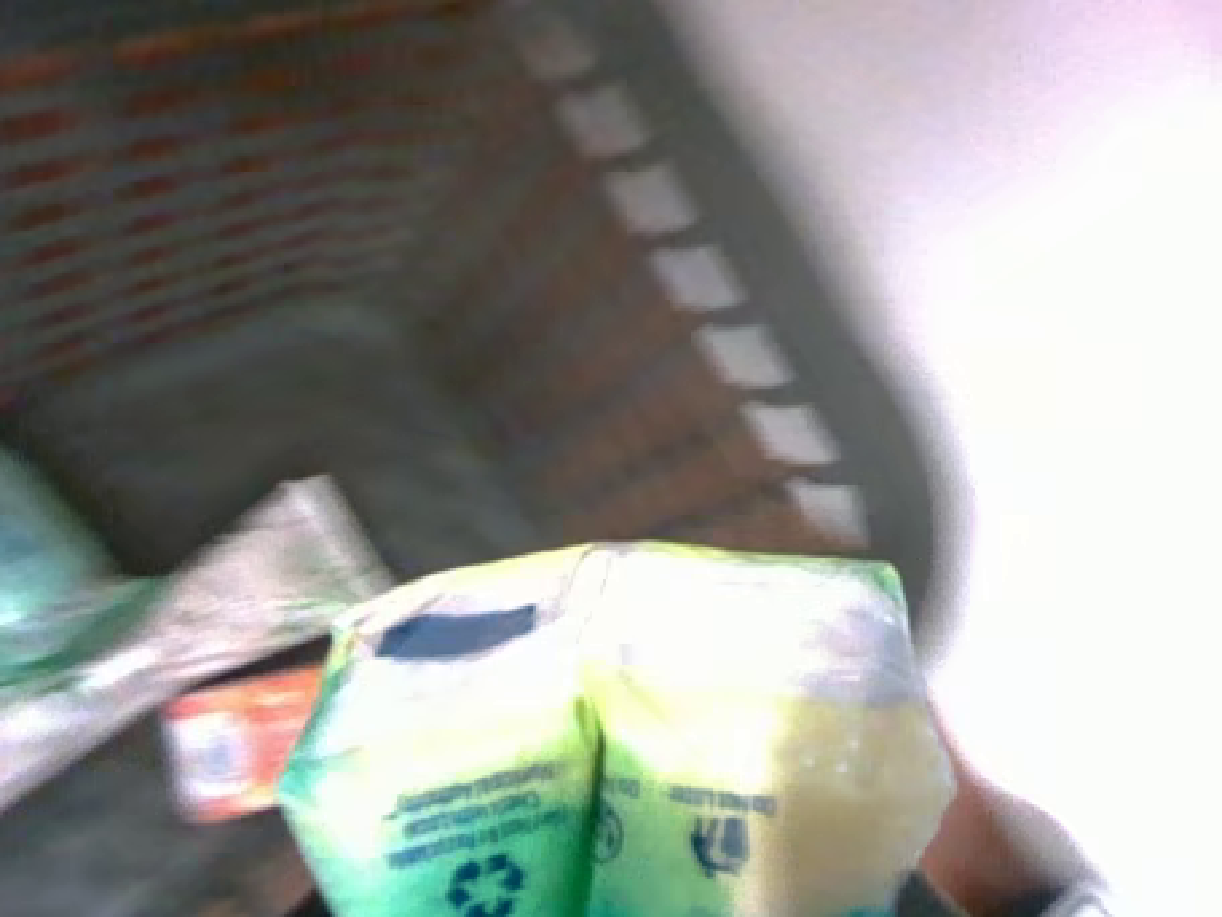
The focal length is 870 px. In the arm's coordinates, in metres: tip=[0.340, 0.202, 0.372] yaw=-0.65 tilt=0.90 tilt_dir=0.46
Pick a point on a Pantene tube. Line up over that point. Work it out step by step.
Pantene tube: at (266, 588)
Spot straight below the gripper: (236, 771)
Gap right in the image ≈ -0.001 m
Gap up in the image ≈ 0.077 m
Image right, in the arm's axes = (cos(yaw), sin(yaw)) = (cos(-0.65), sin(-0.65)) = (0.796, -0.605)
Image up, in the arm's axes = (-sin(yaw), cos(yaw)) = (0.605, 0.796)
Move = gap right × image right + gap up × image up = -0.001 × (0.796, -0.605) + 0.077 × (0.605, 0.796) = (0.046, 0.062) m
Goal = tip + move = (0.340, 0.202) + (0.046, 0.062) = (0.386, 0.264) m
Distance to move = √(0.046² + 0.062²) = 0.077 m
Lined up to begin with (within 0.02 m)? 0.077 ≥ 0.02, so no
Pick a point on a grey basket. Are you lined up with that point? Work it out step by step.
Grey basket: at (368, 242)
Spot straight below the gripper: (236, 771)
Gap right in the image ≈ 0.020 m
Gap up in the image ≈ 0.250 m
Image right, in the arm's axes = (cos(yaw), sin(yaw)) = (cos(-0.65), sin(-0.65)) = (0.796, -0.605)
Image up, in the arm's axes = (-sin(yaw), cos(yaw)) = (0.605, 0.796)
Move = gap right × image right + gap up × image up = 0.020 × (0.796, -0.605) + 0.250 × (0.605, 0.796) = (0.167, 0.187) m
Goal = tip + move = (0.340, 0.202) + (0.167, 0.187) = (0.507, 0.389) m
Distance to move = √(0.167² + 0.187²) = 0.251 m
Lined up (within 0.02 m)? 0.251 ≥ 0.02, so no
